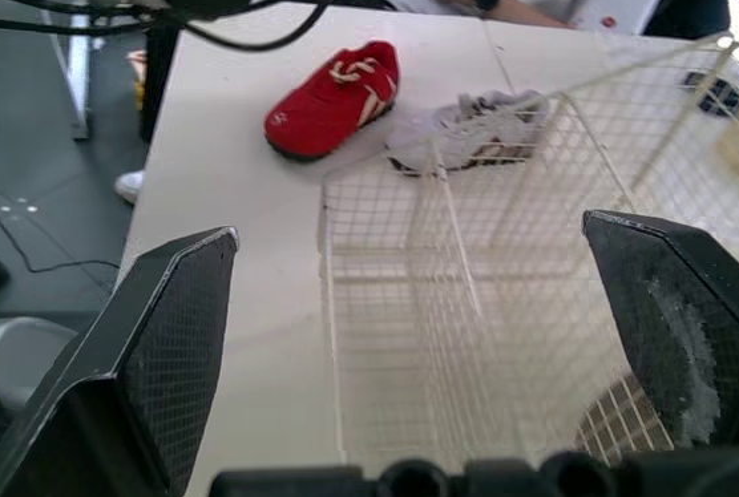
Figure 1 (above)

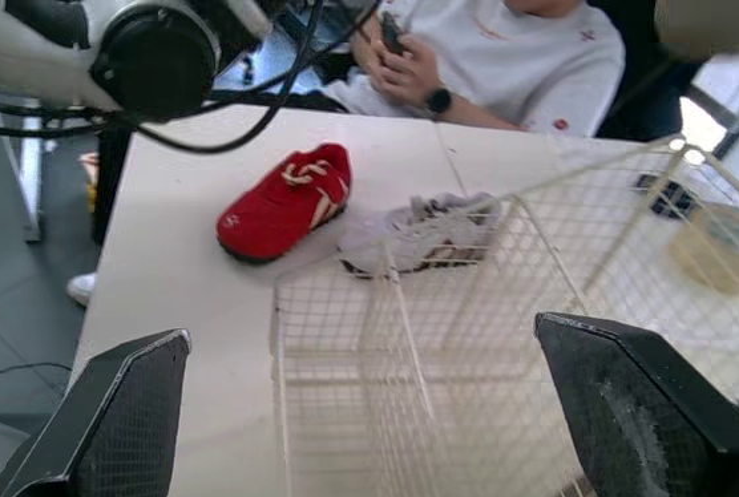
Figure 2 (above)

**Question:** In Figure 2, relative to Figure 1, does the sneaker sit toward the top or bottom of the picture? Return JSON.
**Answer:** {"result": "bottom"}

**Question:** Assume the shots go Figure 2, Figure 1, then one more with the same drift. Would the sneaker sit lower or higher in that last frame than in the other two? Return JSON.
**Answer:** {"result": "higher"}

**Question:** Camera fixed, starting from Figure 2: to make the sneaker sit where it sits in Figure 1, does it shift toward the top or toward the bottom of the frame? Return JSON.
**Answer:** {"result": "toward the top"}

